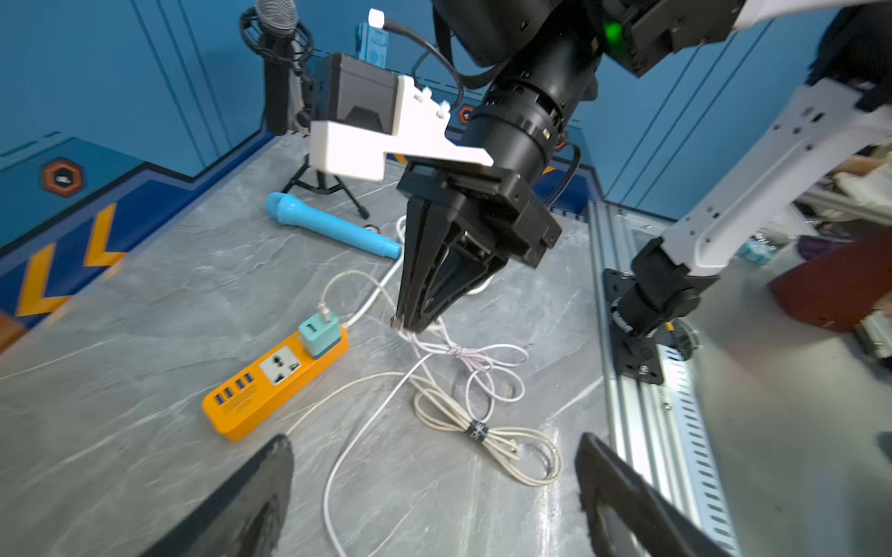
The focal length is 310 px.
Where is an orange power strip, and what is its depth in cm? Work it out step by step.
Position in the image: (265, 385)
Edges: (261, 356), (294, 395)
Apparent size = √((294 − 261)² + (395 − 356)²) = 51 px
Real size ≈ 5.6 cm
Distance = focal length × real size / apparent size = 310 × 5.6 / 51 = 34.0 cm
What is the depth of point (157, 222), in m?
0.519
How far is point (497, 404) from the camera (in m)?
0.403
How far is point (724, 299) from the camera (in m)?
0.593
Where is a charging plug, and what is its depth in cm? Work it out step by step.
Position in the image: (320, 333)
Edges: (309, 318), (331, 347)
Apparent size = √((331 − 309)² + (347 − 318)²) = 36 px
Real size ≈ 4.2 cm
Distance = focal length × real size / apparent size = 310 × 4.2 / 36 = 36.2 cm
